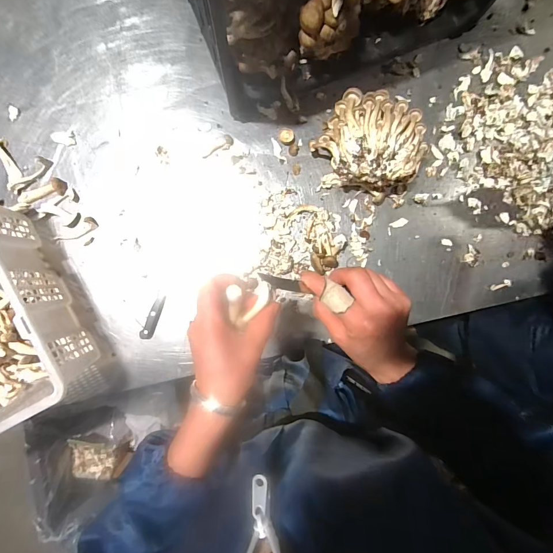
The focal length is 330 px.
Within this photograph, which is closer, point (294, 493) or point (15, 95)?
point (294, 493)

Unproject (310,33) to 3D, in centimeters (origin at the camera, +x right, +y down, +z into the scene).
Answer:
(5.2, -37.3, 51.8)

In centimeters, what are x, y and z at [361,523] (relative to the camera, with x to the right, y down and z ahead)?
(5.8, 16.8, 22.5)

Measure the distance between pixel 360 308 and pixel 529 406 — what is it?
600 mm

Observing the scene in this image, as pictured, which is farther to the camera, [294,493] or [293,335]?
[293,335]

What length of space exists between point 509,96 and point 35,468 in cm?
138.2

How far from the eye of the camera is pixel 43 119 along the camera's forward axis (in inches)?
24.24

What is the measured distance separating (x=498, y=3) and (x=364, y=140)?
0.455 m

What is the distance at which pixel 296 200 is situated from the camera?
627 mm

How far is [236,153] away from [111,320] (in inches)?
15.55

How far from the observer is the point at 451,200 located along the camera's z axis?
25.44 inches

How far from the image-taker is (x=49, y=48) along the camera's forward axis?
619 mm

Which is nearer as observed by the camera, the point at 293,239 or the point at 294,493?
the point at 294,493

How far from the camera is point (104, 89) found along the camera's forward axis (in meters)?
0.622

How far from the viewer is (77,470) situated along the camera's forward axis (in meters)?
0.942

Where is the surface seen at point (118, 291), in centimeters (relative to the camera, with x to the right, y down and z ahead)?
(-30.0, 2.8, 62.2)

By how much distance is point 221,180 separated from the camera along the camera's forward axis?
24.45 inches

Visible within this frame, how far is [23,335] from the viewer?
0.449 meters

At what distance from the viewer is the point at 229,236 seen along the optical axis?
62.6 centimetres

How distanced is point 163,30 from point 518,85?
2.227ft

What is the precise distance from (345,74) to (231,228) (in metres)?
0.370
